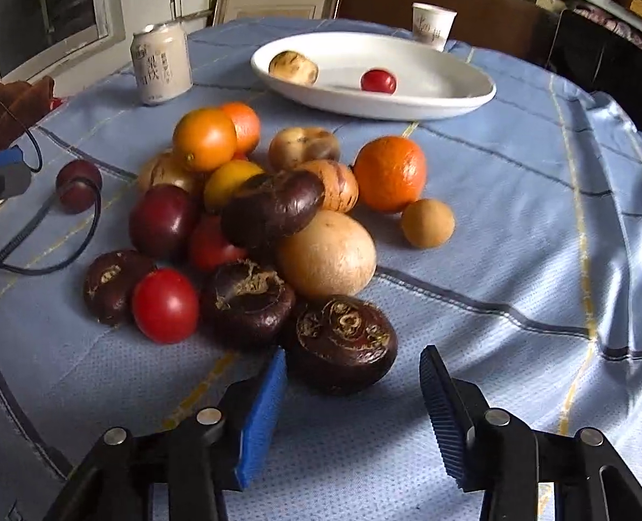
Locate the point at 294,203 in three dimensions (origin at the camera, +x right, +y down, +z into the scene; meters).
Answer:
(-0.011, -0.023, 0.132)

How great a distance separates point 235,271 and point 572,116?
49.4 cm

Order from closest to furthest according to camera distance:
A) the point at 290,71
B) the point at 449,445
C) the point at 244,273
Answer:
the point at 449,445 < the point at 244,273 < the point at 290,71

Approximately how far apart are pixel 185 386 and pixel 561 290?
0.658 feet

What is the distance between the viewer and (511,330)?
0.140 m

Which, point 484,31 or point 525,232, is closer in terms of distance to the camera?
point 525,232

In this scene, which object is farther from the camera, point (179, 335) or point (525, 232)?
point (525, 232)

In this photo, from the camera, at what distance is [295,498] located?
9.1 centimetres

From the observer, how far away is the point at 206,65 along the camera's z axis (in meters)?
0.390

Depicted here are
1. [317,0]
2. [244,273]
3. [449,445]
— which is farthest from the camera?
[317,0]

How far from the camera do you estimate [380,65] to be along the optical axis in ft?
1.194

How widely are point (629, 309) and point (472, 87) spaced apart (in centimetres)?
28.0

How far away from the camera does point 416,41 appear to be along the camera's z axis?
1.472ft

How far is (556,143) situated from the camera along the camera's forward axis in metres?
0.276

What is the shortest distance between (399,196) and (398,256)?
0.032 meters

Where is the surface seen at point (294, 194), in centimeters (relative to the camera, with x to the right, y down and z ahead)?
(-1.1, -2.7, 13.3)

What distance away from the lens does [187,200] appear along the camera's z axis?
15.8cm

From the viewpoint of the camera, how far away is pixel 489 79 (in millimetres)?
289

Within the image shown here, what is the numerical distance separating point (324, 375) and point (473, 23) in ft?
4.485

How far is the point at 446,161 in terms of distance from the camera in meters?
0.235

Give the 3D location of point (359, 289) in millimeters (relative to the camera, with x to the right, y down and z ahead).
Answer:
(17, 13, 147)

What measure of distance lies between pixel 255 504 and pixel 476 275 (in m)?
0.151

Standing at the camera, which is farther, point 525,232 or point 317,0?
point 317,0
